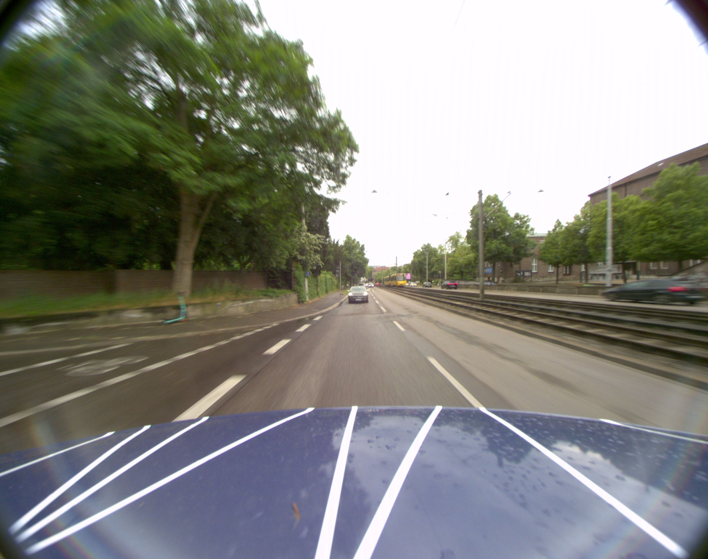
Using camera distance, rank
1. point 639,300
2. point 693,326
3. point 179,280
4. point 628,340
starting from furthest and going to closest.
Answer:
1. point 639,300
2. point 179,280
3. point 693,326
4. point 628,340

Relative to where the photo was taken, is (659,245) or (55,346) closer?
(55,346)

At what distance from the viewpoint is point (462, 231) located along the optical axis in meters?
67.7

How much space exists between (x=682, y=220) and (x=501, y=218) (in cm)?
1896

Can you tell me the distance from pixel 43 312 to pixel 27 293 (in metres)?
3.31

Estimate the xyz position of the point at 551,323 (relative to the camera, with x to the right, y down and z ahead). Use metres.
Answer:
(7.19, 1.51, 9.13)

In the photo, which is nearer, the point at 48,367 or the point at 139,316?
the point at 48,367

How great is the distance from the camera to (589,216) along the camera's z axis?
104 ft

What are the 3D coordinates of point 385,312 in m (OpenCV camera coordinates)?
(1.82, 1.81, 15.02)

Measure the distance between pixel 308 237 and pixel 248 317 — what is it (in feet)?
29.0

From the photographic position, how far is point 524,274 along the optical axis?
45.4 m

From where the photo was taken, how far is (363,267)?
6140cm

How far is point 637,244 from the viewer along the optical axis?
80.1 ft

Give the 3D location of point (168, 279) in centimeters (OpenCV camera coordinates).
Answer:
(-995, -13, 1324)

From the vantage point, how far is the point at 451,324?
1014 centimetres

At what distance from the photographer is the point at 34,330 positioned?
25.2 feet

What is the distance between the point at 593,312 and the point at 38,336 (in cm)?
2142

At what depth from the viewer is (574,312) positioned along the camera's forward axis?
10982 mm

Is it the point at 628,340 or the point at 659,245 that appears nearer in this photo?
the point at 628,340

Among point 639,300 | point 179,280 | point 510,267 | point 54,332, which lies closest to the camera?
point 54,332

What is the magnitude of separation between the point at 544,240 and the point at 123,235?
57584mm

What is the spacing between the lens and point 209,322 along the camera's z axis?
1089cm

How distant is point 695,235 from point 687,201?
3.84 meters
